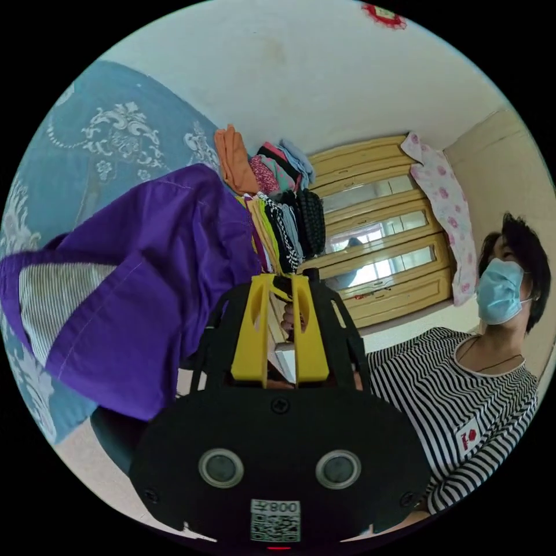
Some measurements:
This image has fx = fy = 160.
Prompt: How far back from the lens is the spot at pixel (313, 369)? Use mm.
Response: It's about 64 millimeters away.

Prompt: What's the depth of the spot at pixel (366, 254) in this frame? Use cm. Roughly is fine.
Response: The camera is 149 centimeters from the spot at pixel (366, 254).

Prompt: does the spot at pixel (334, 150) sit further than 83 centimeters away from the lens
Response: yes

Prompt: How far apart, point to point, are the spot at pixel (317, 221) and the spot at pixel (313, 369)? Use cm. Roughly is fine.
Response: The distance is about 97 centimeters.

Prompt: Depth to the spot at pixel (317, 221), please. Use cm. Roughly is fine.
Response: About 91 centimeters from the camera.

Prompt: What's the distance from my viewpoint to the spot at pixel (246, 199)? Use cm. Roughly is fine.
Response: That's 66 centimeters.

